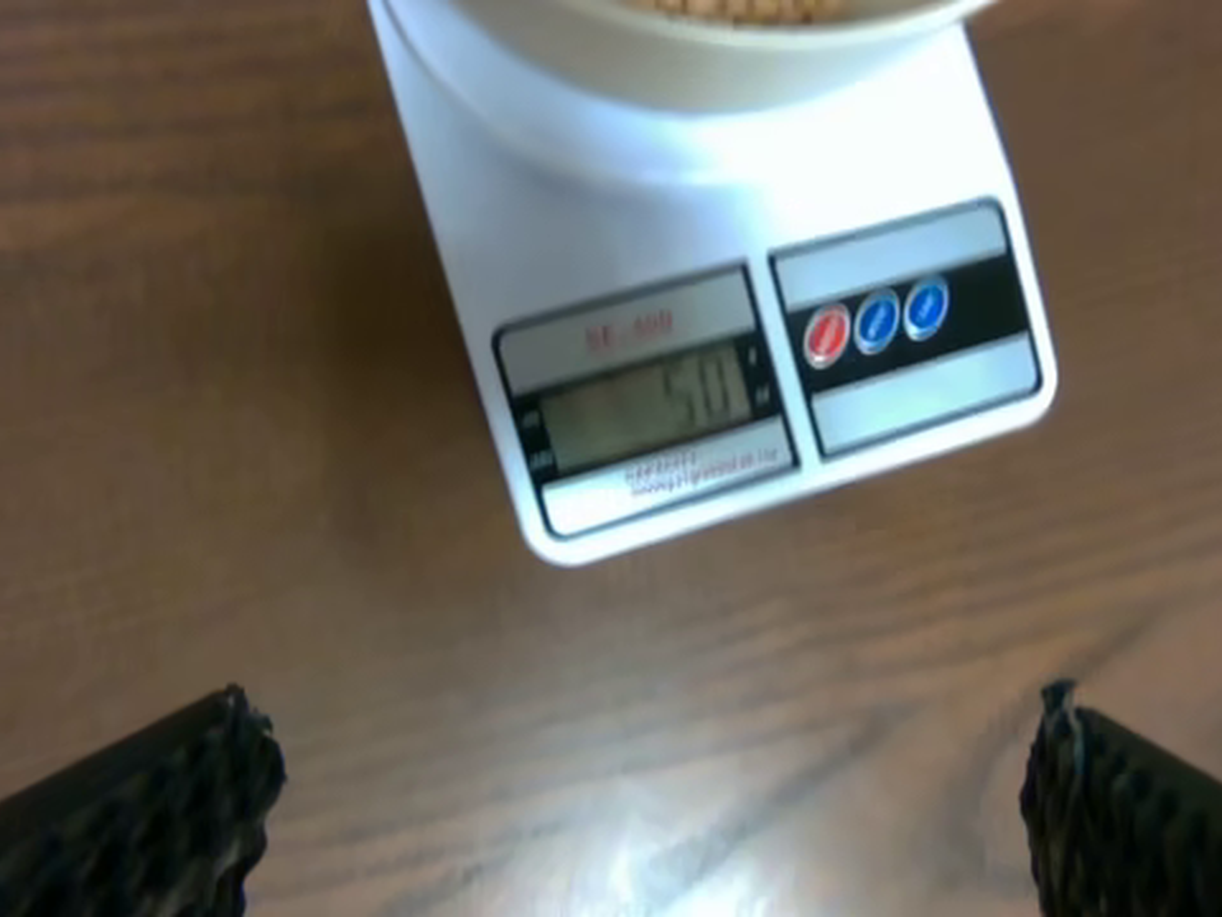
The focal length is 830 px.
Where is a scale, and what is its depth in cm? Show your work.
Pixel: (744, 291)
Edges: (452, 289), (996, 132)
Apparent size = √((996 - 452)² + (289 - 132)²) = 566 px
Actual size ≈ 14.9 cm
Depth = focal length × actual size / apparent size = 830 × 14.9 / 566 = 21.8 cm
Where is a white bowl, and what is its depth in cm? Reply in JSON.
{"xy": [665, 62], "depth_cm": 13.8}
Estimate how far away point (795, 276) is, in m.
0.212
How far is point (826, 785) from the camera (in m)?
0.223
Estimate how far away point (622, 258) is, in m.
0.205
